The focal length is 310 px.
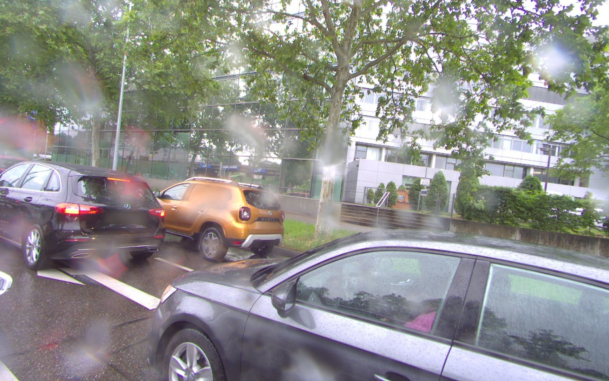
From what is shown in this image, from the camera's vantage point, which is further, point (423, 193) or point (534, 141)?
point (423, 193)

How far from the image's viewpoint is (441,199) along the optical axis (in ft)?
64.9

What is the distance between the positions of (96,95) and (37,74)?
494 cm

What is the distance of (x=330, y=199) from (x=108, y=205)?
6.48 meters

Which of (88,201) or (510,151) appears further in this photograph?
(510,151)

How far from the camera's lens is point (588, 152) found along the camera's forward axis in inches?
998

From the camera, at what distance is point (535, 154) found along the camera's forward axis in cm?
4547

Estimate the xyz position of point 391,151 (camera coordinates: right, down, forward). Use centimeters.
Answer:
(1249, -668, 4581)

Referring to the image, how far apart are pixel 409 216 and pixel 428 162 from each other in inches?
1232

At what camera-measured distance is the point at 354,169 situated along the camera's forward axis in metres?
40.0

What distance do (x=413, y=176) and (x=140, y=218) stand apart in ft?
121

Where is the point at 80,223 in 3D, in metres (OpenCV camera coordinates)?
(-3.22, 0.34, 4.46)

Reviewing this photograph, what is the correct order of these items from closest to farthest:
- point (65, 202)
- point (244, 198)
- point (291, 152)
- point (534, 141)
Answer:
1. point (65, 202)
2. point (244, 198)
3. point (534, 141)
4. point (291, 152)

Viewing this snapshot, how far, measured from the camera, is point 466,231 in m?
15.8

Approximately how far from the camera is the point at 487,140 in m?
8.61

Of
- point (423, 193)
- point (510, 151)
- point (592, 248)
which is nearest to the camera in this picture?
point (592, 248)

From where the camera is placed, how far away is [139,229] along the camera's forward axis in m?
5.03

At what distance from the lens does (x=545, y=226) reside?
14.4 meters

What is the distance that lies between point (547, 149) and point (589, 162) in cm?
831

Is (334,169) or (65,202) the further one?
(334,169)

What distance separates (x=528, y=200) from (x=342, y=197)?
10065 mm

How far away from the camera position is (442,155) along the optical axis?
45.6 metres

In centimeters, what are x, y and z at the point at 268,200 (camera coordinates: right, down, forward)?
(-81, 3, 686)
